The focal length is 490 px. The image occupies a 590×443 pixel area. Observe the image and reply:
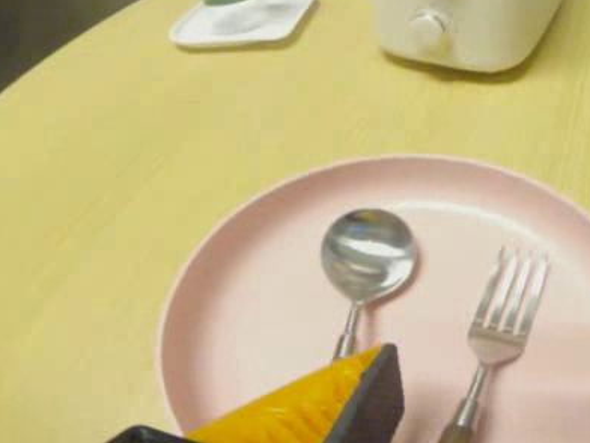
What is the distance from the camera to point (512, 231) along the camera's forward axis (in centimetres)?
22.3

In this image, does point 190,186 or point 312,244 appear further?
point 190,186

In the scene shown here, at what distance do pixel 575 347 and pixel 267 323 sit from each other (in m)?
0.137

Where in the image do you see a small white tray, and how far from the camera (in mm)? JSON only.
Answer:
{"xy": [241, 18], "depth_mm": 451}

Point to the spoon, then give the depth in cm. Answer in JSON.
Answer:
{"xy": [364, 261], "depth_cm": 23.0}

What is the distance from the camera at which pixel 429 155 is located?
0.791ft

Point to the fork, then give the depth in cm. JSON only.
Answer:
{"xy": [476, 400], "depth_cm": 17.5}

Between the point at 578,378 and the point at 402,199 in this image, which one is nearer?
the point at 578,378

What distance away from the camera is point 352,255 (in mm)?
233

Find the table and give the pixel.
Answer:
(59, 201)

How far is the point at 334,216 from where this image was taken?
10.01 inches

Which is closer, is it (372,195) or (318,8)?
(372,195)

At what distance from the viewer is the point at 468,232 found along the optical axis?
0.231 meters

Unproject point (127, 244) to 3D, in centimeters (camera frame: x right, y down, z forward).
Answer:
(-10.9, 1.9, 29.9)

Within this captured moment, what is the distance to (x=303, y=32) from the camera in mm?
436

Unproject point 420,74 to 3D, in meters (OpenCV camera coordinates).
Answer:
(0.090, -0.127, 0.350)

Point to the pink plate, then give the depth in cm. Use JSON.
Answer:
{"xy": [270, 309], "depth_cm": 23.1}

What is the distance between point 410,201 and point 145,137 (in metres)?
0.225

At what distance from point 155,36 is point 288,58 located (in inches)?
7.70

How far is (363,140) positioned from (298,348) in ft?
0.531

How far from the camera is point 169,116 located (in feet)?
1.259

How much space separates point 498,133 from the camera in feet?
0.947
